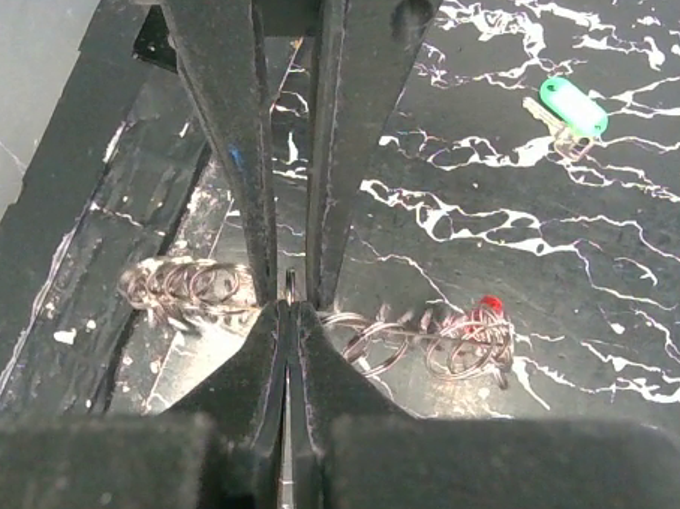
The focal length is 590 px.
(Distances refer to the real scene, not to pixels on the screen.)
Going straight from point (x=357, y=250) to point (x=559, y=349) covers fourteen centimetres.
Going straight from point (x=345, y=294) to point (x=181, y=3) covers twenty-nine centimetres.
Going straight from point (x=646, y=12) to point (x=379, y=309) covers twenty-seven centimetres.
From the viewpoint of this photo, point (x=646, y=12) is forty centimetres away.
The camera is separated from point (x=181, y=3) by ten centimetres.
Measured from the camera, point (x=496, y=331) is thirty-seven centimetres away.
